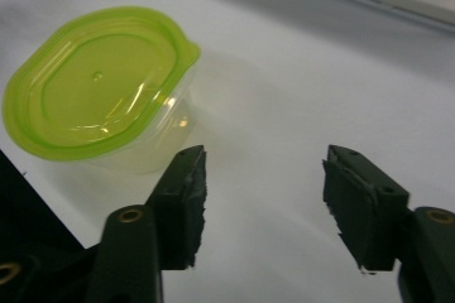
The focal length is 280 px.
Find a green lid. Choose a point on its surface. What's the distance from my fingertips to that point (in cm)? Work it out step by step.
Where the fingertips would meet: at (263, 167), depth: about 11.2 cm
Green lid: at (89, 89), depth: about 15.0 cm
Forward = object depth - fingertip depth = 15.0 - 11.2 = 3.8 cm
Right of the fingertips: about -9.3 cm
Down from the fingertips: about -4.1 cm
Straight-line distance = sqrt(forward^2 + right^2 + down^2) = sqrt(3.8^2 + (-9.3)^2 + (-4.1)^2) = 10.9 cm
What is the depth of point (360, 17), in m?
0.219
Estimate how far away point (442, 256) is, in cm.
5.5
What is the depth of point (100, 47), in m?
0.162
